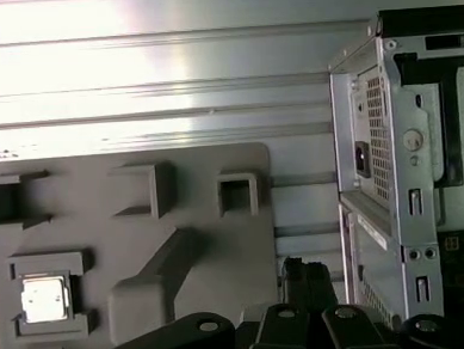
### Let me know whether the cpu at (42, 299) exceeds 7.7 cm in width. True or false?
false

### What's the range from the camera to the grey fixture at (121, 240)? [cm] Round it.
roughly 36 cm

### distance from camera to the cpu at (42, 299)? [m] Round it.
roughly 0.35 m

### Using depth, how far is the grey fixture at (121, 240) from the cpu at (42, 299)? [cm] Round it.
roughly 7 cm

